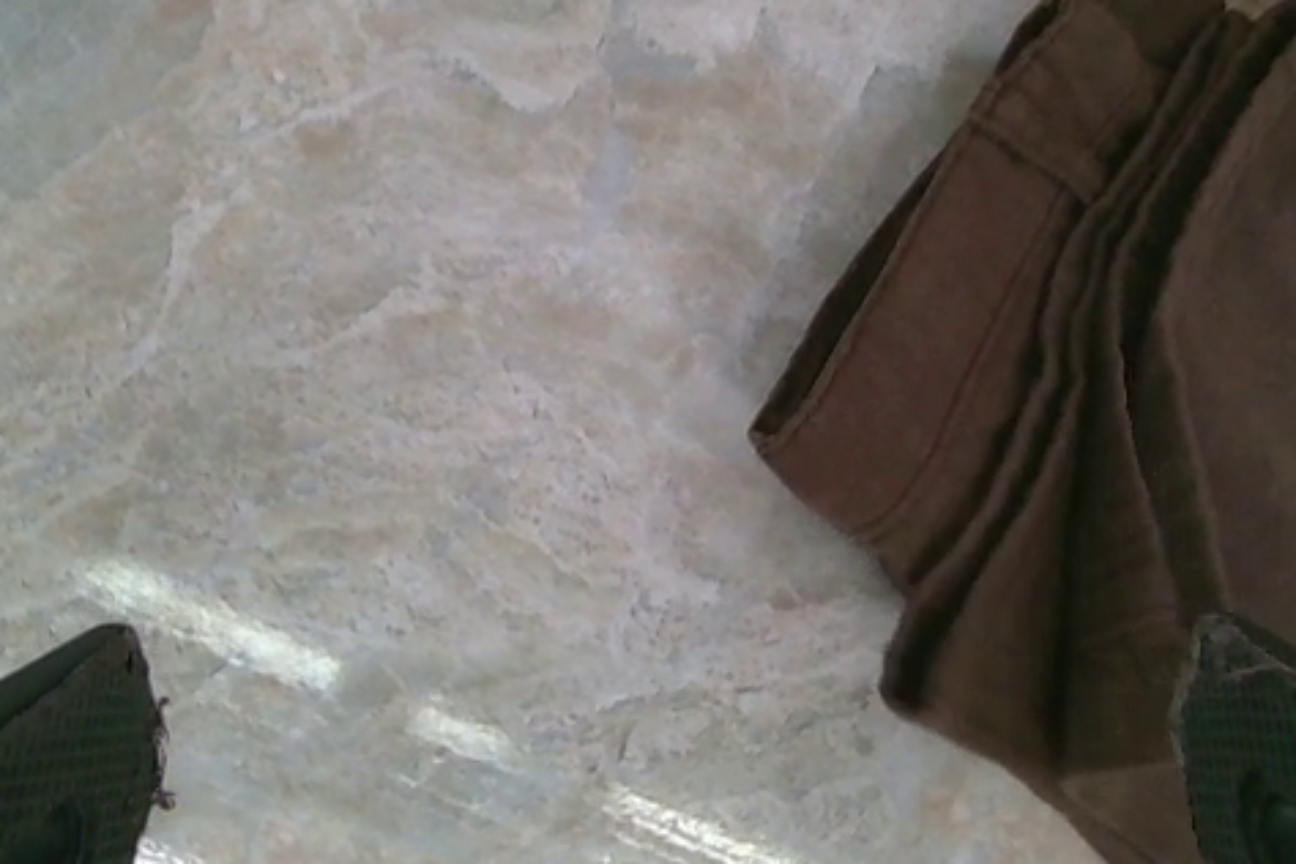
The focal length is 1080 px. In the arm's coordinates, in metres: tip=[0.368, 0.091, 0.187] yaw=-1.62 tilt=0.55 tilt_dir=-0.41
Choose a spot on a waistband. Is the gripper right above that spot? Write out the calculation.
Waistband: pixel (958, 296)
Going straight down, the gripper lands at: (519, 473)
Error right in the picture ~ 0.102 m
Error up in the picture ~ 0.042 m
Picture right, in the arm's axes = (cos(yaw), sin(yaw)) = (cos(-1.62), sin(-1.62)) = (-0.049, -0.999)
Picture up, in the arm's axes = (-sin(yaw), cos(yaw)) = (0.999, -0.049)
Move = error right * picture right + error up * picture up = 0.102 * (-0.049, -0.999) + 0.042 * (0.999, -0.049) = (0.037, -0.104) m
Goal = tip + move = (0.368, 0.091) + (0.037, -0.104) = (0.405, -0.013) m
Distance to move = sqrt(0.037**2 + (-0.104)**2) = 0.110 m
Lined up (within 0.02 m)? 0.110 >= 0.02, so no
